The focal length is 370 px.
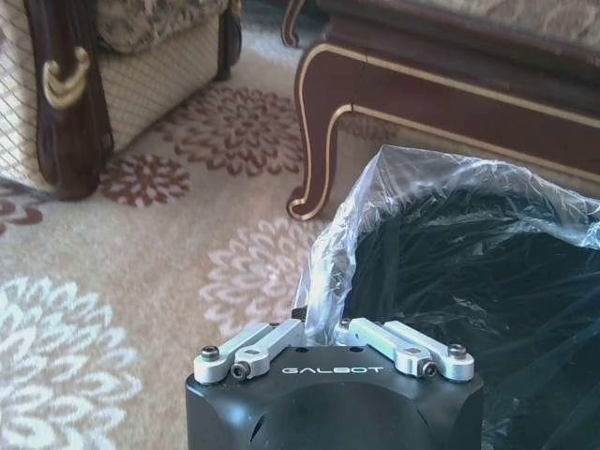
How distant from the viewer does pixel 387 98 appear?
26.58 inches

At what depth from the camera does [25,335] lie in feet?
1.936

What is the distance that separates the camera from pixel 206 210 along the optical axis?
881mm

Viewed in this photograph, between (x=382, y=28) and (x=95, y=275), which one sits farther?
(x=95, y=275)

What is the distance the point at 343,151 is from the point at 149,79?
60.3 centimetres

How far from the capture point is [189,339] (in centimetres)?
63.7

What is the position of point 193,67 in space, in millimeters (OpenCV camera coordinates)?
(-334, -509, 1139)

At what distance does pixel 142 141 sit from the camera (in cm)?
103.9

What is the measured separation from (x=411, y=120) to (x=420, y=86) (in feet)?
0.210

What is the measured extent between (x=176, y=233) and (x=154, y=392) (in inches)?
13.70

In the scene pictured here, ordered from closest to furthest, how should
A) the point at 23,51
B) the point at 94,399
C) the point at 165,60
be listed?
1. the point at 94,399
2. the point at 23,51
3. the point at 165,60

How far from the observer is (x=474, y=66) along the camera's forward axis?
1.977 ft

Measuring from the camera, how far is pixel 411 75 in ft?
2.096

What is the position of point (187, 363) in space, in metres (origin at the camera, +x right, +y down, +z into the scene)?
(-0.188, 0.218, 0.605)

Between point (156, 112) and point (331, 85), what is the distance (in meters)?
0.569

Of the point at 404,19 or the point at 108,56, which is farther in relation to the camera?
the point at 108,56

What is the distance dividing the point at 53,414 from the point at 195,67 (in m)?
1.003

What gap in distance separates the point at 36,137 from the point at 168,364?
1.559 ft

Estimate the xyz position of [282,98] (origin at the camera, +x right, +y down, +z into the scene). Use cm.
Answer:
(-7.0, -50.3, 140.3)

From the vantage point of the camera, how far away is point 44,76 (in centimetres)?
62.5

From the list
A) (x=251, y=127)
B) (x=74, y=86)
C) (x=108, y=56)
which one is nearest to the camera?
(x=74, y=86)

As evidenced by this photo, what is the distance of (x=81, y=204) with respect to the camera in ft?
2.690

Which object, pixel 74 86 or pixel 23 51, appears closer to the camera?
pixel 23 51
